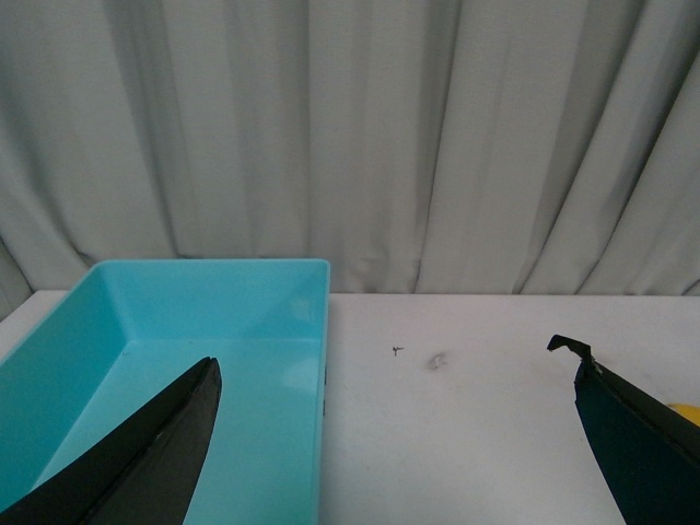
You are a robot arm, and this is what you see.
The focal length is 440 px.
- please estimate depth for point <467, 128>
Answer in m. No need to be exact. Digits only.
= 0.44
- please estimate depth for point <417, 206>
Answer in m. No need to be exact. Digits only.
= 0.50
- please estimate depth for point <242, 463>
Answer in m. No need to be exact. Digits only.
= 0.36
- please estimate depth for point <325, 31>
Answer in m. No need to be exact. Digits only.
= 0.39
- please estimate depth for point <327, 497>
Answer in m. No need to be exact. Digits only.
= 0.34
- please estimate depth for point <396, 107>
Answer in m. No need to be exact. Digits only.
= 0.43
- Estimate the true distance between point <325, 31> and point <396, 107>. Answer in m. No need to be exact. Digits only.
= 0.10
